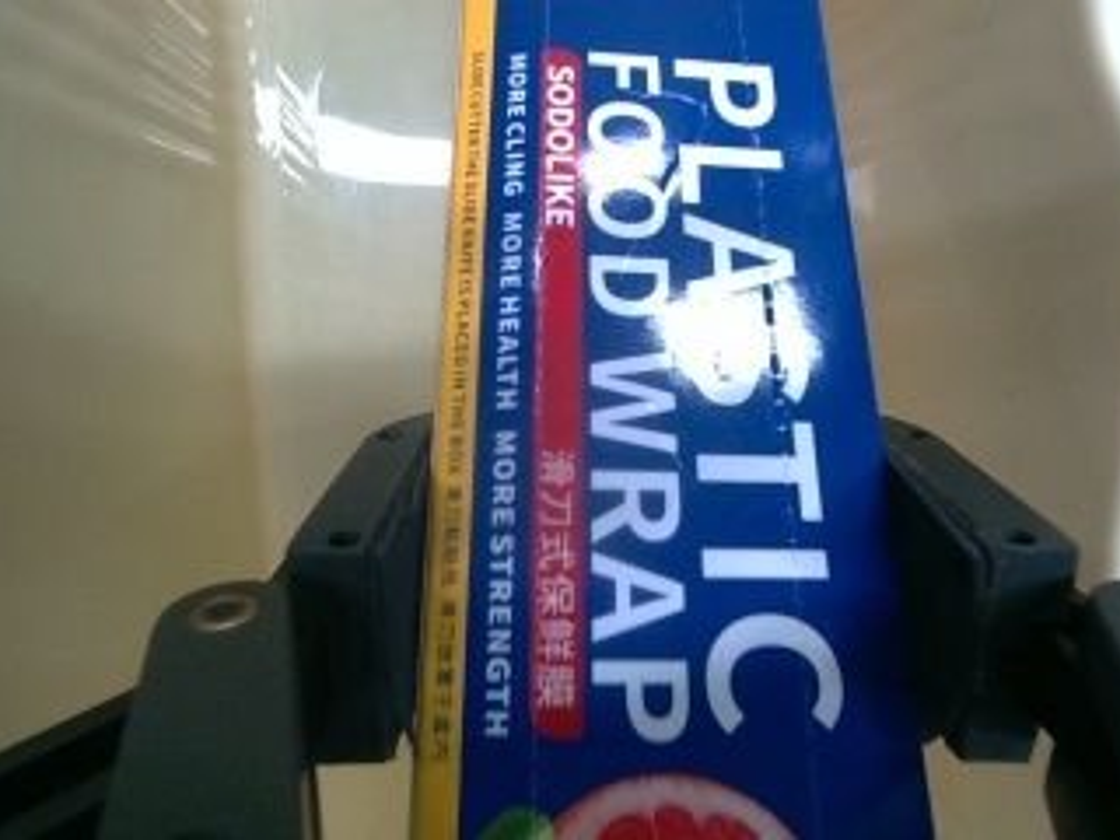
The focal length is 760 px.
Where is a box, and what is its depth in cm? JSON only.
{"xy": [666, 670], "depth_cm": 8.0}
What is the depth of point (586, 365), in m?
0.089
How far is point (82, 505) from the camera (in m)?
0.128
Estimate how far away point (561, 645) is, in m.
0.080
